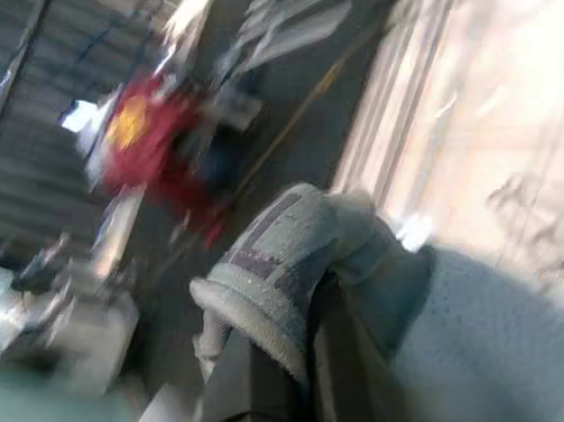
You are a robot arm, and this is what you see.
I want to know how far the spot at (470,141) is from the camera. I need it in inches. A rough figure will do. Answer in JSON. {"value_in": 40}
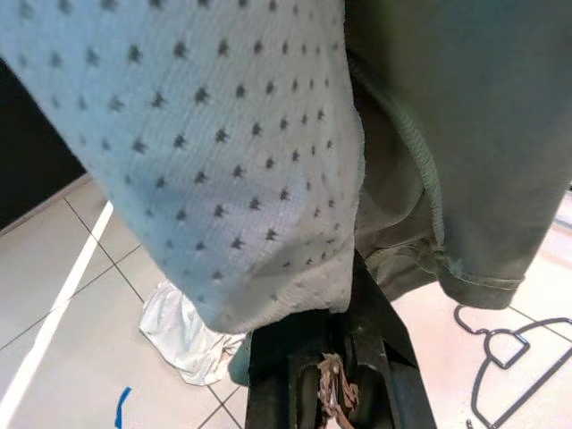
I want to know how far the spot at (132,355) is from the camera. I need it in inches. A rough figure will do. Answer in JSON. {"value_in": 34}
